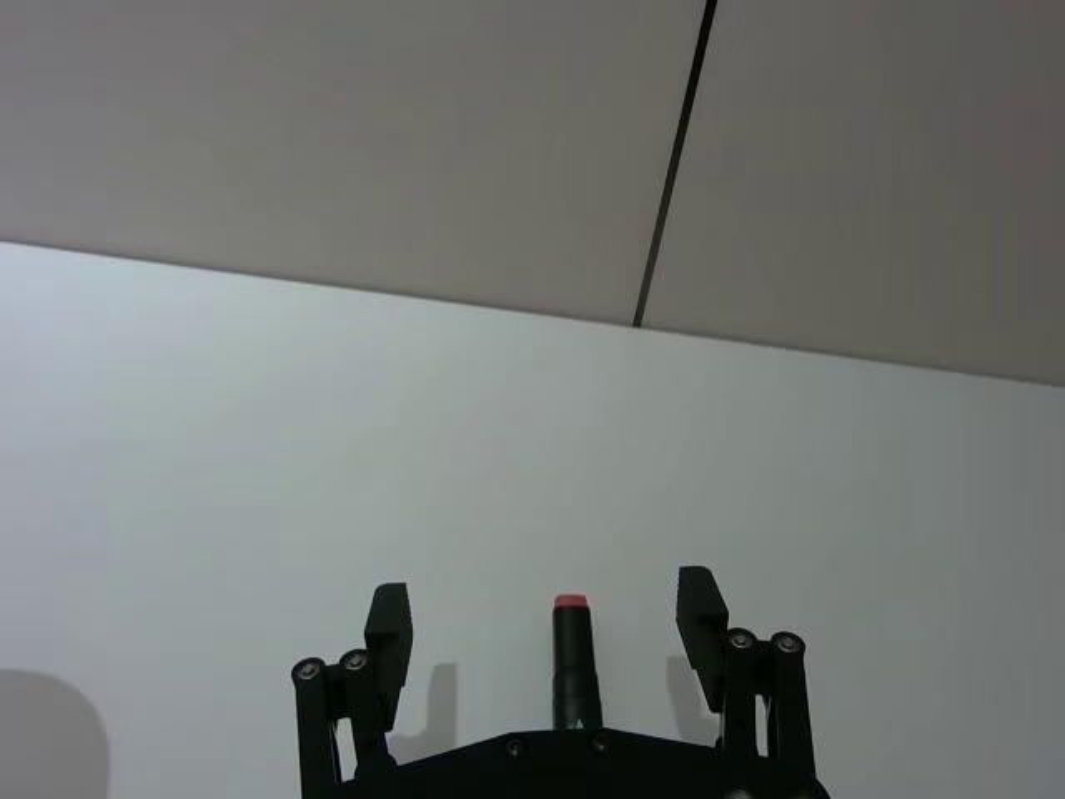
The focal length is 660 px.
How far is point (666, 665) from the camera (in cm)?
24.4
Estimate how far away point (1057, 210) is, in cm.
27.8
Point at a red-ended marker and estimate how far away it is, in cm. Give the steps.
Position in the image: (569, 658)
Edges: (553, 662), (594, 662)
Size in pixels = 594 − 553 = 41 px
Physical size ≈ 1.3 cm
Distance from the camera = focal length × physical size ÷ size in pixels = 660 × 1.3 ÷ 41 = 20.9 cm
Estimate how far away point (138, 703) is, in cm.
22.6
